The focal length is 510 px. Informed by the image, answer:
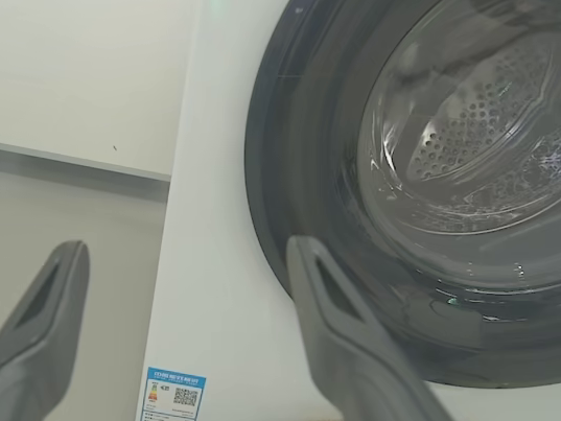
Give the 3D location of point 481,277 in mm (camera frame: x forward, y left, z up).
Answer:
(456, -157, -52)

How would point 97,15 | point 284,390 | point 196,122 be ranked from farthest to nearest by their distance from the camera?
point 97,15, point 284,390, point 196,122

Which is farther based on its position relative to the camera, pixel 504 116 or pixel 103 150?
pixel 103 150

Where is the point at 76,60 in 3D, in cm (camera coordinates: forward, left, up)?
(77.7, 32.6, 24.3)

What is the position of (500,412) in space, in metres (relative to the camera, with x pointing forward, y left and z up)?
(0.537, -0.198, -0.184)

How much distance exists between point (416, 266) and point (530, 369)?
0.378ft

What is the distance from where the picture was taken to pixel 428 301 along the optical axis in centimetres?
44.9

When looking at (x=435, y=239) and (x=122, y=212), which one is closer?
(x=435, y=239)

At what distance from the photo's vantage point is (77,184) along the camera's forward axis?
3.014 ft

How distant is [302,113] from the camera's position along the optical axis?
13.71 inches

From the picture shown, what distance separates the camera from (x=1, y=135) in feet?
2.702

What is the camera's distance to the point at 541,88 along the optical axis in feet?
1.346

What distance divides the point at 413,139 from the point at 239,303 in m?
0.195

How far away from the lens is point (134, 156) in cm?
86.5

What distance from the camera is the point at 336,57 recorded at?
13.21 inches

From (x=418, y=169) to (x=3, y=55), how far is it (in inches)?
26.68

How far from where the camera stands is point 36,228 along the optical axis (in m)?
0.781

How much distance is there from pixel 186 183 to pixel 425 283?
8.17 inches

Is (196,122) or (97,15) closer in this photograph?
(196,122)

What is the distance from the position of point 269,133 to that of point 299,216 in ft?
0.224

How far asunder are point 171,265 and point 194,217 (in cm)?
5.4

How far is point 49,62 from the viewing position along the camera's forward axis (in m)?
0.773

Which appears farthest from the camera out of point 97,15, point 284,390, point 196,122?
point 97,15
